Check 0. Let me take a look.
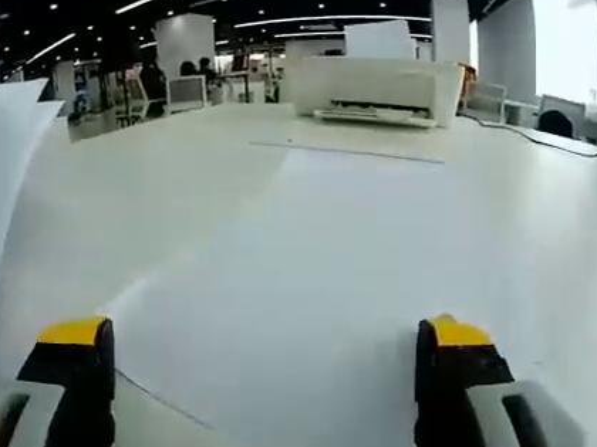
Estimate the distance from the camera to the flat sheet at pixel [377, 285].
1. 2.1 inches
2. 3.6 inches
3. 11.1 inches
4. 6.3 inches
4
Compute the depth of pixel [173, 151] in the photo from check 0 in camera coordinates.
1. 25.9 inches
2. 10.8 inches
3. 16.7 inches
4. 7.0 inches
3
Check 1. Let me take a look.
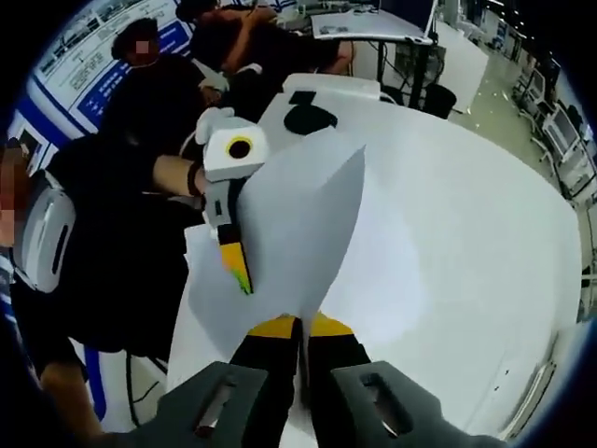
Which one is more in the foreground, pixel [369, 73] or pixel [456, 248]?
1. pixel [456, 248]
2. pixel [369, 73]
1
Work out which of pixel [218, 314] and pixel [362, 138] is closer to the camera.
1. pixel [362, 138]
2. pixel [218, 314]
2
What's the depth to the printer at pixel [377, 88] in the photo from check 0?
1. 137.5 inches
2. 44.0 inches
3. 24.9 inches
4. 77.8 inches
3
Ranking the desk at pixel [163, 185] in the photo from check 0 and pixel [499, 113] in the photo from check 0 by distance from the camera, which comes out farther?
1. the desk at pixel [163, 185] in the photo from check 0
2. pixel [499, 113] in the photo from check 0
2
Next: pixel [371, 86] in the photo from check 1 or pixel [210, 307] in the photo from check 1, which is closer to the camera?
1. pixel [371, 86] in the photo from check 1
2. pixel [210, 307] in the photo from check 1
2
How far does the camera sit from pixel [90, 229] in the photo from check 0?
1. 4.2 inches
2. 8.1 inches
2
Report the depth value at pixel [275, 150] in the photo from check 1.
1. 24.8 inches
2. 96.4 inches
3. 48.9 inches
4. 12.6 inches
4
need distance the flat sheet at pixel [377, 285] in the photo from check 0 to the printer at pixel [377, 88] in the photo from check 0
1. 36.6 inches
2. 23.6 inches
2
